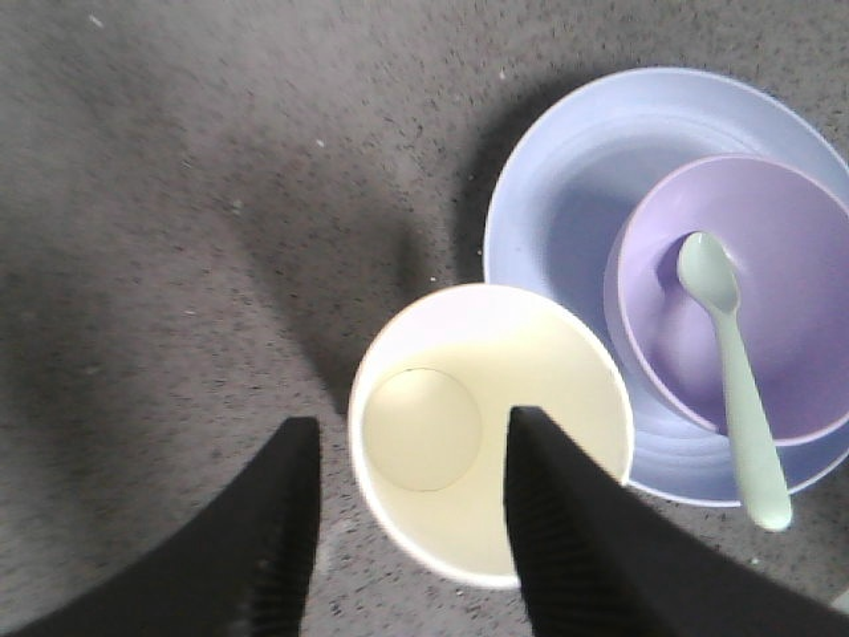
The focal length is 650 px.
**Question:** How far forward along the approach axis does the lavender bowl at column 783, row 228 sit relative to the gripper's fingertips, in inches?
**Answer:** 8.4 inches

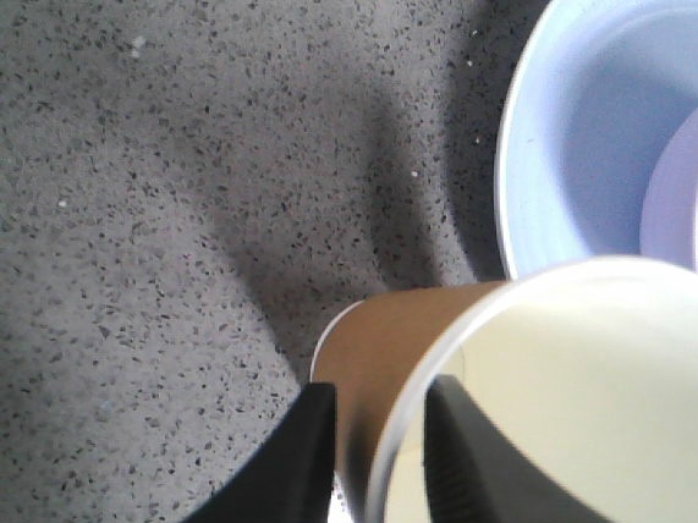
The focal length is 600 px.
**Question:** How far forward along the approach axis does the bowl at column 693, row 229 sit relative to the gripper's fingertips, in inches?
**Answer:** 3.2 inches

